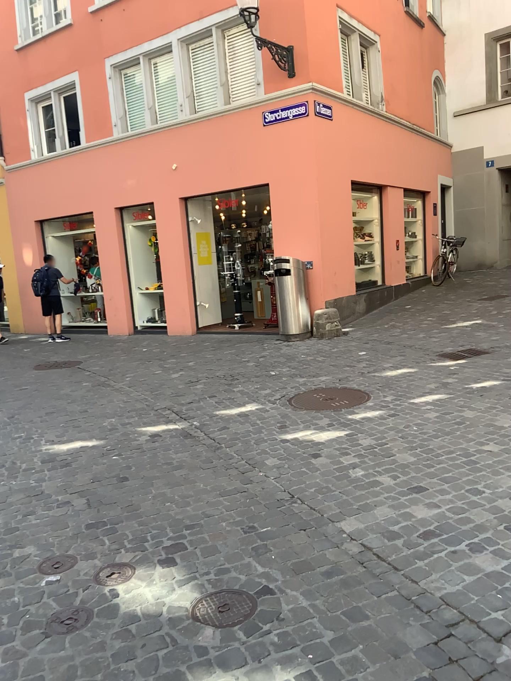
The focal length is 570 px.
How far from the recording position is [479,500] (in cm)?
288

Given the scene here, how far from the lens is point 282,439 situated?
4230mm

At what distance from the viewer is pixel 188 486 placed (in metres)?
3.45

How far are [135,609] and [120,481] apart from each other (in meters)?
1.44

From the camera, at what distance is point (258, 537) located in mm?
2758

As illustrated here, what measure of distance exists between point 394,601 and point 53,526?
1.79 metres

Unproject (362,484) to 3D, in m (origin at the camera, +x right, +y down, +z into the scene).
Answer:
(0.61, 0.84, 3.27)

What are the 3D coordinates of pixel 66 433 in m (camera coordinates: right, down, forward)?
(-1.60, 0.80, 4.78)

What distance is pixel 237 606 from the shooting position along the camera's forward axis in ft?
7.21

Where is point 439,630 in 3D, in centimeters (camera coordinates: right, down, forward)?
(64, 102, 199)

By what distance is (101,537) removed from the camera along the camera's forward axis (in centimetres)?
284

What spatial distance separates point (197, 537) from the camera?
9.15ft

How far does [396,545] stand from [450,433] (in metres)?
1.52

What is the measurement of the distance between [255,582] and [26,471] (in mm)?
2213

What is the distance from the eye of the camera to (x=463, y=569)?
2328 millimetres

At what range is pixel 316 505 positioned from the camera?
3064mm
